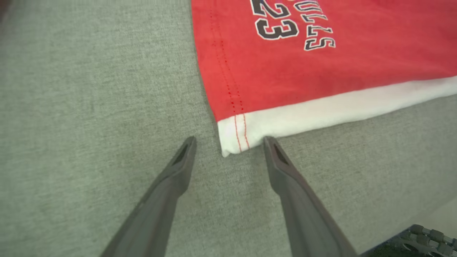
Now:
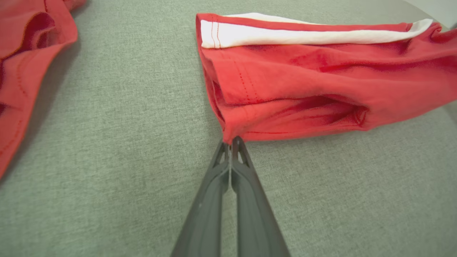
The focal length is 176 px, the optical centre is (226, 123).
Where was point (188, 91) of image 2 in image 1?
[148, 13]
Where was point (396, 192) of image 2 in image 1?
[381, 137]
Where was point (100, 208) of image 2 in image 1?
[44, 130]
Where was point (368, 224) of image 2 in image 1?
[343, 166]
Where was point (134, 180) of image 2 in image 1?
[81, 104]
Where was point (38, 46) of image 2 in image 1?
out of view
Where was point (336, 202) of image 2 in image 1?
[308, 141]
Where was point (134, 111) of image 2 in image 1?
[84, 34]
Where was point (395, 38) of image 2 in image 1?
out of view
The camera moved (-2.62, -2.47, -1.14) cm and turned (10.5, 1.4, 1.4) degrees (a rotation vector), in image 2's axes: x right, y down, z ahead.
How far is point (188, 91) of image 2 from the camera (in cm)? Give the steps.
In image 1: (148, 13)
Lens distortion: small
Corrected for the turn = (148, 13) rotated by (-10.5, -1.4, -1.4) degrees = (148, 55)
Disparity in x = 148 − 188 = -40 px
Pixels from centre = 148 − 226 = -78 px
Depth = (focal length × move right − pixels from centre × move ahead) / disparity = (176 × (-2.62) − (-78) × (-1.14)) / (-40) = (-461.12 − 88.92) / (-40) = -550.04 / (-40) = 13.8 cm
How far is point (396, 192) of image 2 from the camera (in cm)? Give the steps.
In image 1: (381, 137)
Lens distortion: too large to triangulate
Depth by eye ≈ 12.9 cm
